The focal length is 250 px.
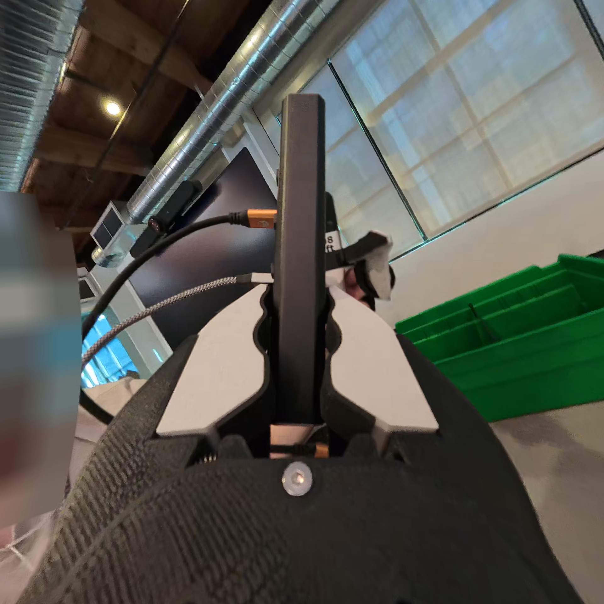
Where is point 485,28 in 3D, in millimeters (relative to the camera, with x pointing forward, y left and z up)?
(2012, -1455, 2172)

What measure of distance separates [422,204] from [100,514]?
9.619 feet

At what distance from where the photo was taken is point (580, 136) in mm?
1956

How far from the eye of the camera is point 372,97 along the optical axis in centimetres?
244.3

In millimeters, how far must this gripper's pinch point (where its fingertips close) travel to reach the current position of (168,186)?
3306

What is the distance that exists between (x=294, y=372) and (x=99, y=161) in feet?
10.804

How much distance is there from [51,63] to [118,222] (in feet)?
5.983

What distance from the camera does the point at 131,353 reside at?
4.315 meters

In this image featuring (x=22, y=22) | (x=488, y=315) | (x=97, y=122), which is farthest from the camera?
(x=97, y=122)

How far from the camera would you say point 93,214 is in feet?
11.588

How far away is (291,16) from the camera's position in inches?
73.14

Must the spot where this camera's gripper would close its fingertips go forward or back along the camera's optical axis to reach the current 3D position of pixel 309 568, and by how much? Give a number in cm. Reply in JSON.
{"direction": "back", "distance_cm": 10.6}

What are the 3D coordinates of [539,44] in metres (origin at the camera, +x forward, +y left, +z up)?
(1.917, -1.801, 1.946)

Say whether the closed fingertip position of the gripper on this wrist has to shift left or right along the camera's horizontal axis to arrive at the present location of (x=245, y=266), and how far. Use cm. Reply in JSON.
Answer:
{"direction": "left", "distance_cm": 38.0}

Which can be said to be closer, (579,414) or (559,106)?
(579,414)

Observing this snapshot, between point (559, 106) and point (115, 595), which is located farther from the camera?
point (559, 106)

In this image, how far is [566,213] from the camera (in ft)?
6.774

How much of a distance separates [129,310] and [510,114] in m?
5.266

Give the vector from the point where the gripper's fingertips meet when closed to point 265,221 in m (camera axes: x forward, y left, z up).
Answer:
(0.004, 0.020, 0.041)

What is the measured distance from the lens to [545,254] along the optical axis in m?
2.186

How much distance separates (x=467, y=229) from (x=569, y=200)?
2.293 ft

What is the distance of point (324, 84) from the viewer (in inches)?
101.19

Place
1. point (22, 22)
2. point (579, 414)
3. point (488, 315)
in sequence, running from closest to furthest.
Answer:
point (579, 414) < point (488, 315) < point (22, 22)

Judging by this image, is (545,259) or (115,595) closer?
(115,595)

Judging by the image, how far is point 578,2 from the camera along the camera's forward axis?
5.868ft

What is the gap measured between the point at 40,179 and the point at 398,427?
4.158 meters

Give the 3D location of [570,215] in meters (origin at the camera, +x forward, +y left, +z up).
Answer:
(2.056, -2.181, 0.703)
